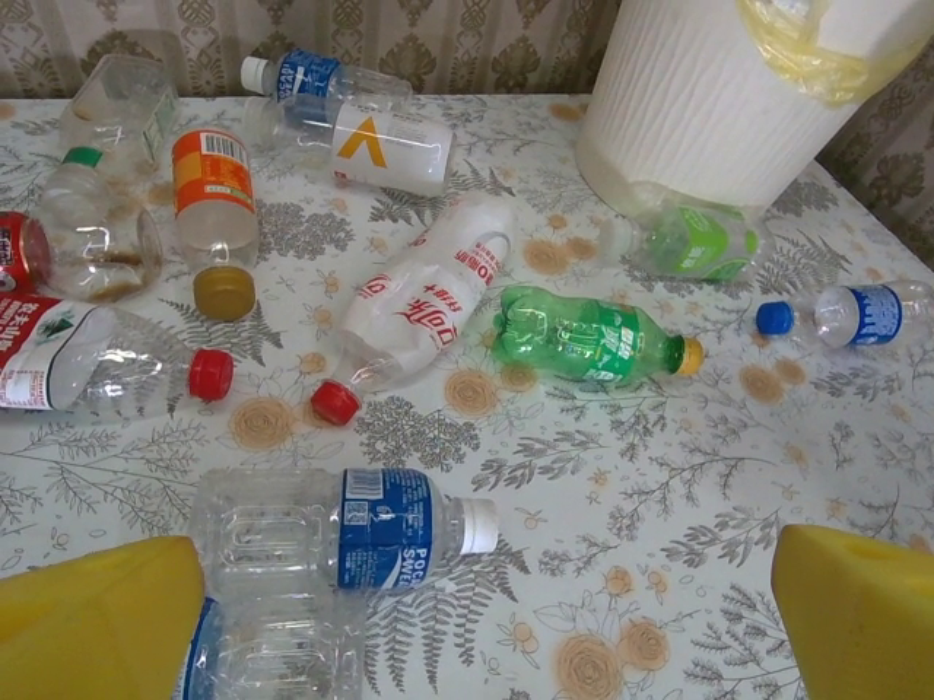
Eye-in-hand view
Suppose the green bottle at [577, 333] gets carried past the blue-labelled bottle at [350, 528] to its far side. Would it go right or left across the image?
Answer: Left
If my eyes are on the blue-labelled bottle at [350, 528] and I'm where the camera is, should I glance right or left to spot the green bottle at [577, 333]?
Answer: Right
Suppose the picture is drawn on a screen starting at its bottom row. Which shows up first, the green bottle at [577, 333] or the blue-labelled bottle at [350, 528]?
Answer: The blue-labelled bottle
